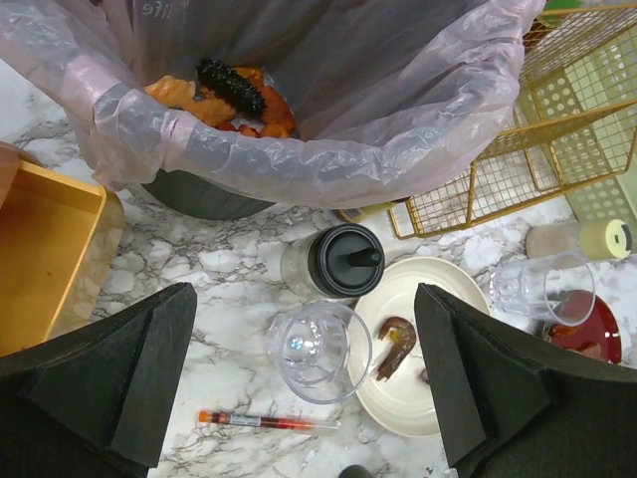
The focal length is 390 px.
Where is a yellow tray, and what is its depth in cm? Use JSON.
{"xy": [63, 223], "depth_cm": 25.8}
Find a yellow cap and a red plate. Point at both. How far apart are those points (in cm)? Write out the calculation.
Yellow cap: at (604, 239), depth: about 44.5 cm
Red plate: at (600, 329), depth: about 55.6 cm
Offset across the image: about 14.9 cm
Depth offset = 55.6 - 44.5 = 11.1 cm
Straight-line distance = sqrt(offset across the image^2 + depth offset^2) = sqrt(14.9^2 + 11.1^2) = 18.6 cm
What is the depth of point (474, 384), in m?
0.092
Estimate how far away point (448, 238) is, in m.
0.496
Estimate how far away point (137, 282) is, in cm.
36.2
